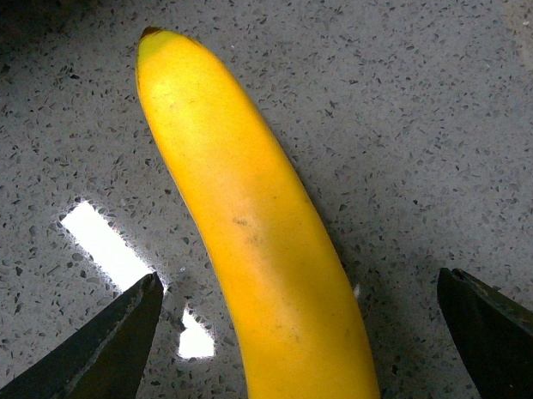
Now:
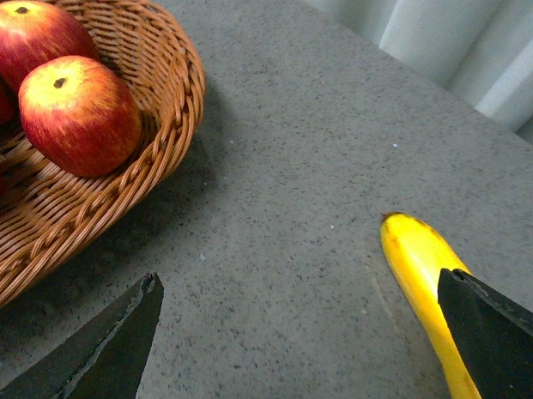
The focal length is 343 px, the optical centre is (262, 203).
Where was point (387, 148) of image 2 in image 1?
out of view
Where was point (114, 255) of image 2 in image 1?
out of view
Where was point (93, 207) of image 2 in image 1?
out of view
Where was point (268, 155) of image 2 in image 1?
out of view
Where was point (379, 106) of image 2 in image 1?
out of view
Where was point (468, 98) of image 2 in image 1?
out of view
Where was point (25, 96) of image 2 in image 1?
out of view
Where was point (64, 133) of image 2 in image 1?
out of view
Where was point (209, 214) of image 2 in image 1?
out of view
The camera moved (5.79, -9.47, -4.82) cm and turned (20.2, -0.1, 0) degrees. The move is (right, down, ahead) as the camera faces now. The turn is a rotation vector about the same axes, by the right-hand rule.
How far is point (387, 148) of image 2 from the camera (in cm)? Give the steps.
In image 1: out of view, so can't triangulate
Depth by eye ~ 30.4 cm
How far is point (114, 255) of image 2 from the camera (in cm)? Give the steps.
In image 1: out of view, so can't triangulate
Depth by eye ~ 23.6 cm
